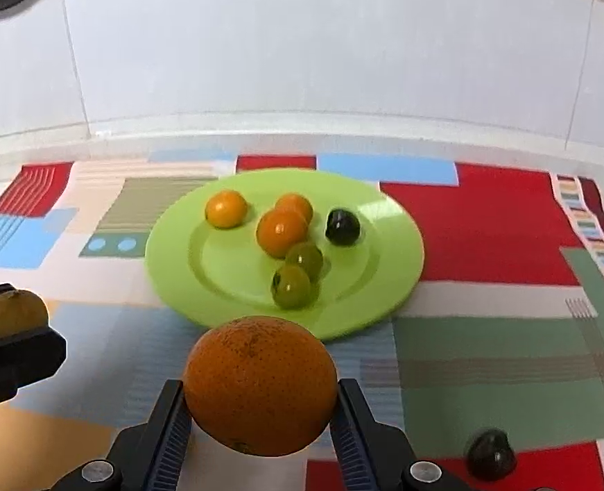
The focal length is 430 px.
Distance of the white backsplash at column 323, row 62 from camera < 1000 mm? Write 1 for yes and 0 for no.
1
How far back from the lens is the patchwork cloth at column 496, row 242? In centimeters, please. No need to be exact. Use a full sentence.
In camera coordinates, the patchwork cloth at column 496, row 242 has a depth of 37 cm.
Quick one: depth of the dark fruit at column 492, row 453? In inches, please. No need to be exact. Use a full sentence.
The dark fruit at column 492, row 453 is at a depth of 7 in.
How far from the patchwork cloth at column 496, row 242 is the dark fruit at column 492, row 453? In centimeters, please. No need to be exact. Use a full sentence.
distance from the dark fruit at column 492, row 453 to the patchwork cloth at column 496, row 242 is roughly 23 cm
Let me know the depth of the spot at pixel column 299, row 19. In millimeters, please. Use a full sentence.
In this image, the depth of the spot at pixel column 299, row 19 is roughly 387 mm.
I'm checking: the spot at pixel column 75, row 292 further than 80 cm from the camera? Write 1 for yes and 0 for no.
0
